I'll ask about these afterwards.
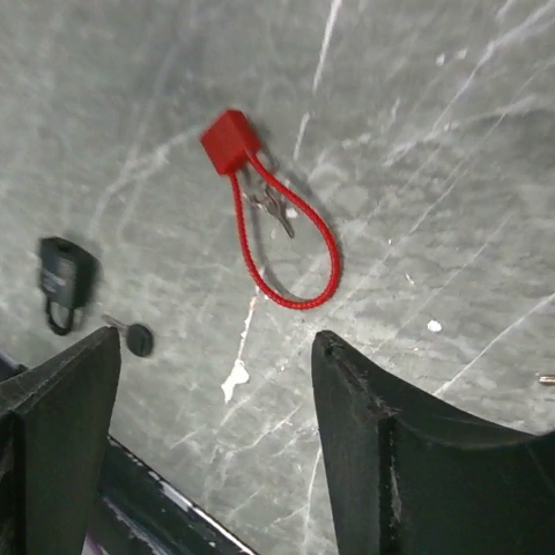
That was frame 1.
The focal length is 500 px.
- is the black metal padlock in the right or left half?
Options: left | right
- left
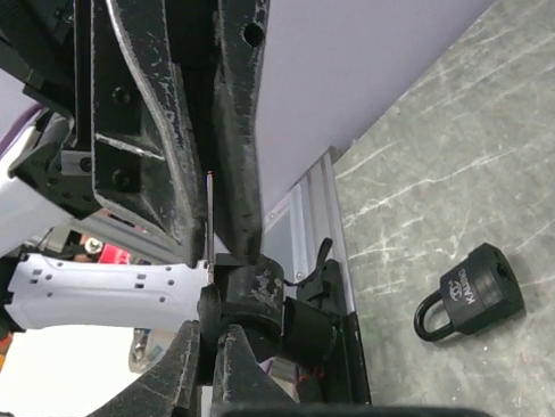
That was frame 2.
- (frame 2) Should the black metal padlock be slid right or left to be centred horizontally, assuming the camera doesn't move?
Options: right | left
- left
